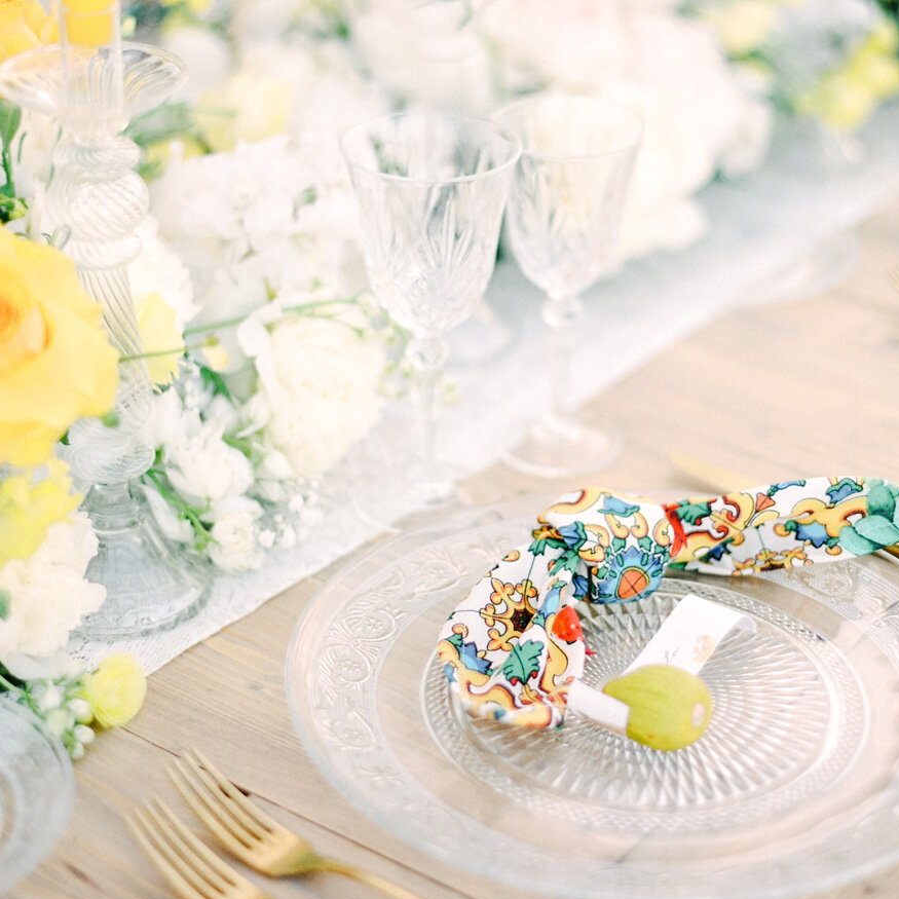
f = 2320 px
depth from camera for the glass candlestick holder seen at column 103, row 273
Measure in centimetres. 102.7
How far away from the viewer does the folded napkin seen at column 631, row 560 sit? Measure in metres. 1.077
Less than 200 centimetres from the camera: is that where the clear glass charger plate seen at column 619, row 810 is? Yes.
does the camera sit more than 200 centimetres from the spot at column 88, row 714 No.
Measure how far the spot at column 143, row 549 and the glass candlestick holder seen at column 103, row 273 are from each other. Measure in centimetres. 15.6
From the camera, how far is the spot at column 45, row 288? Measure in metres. 0.938
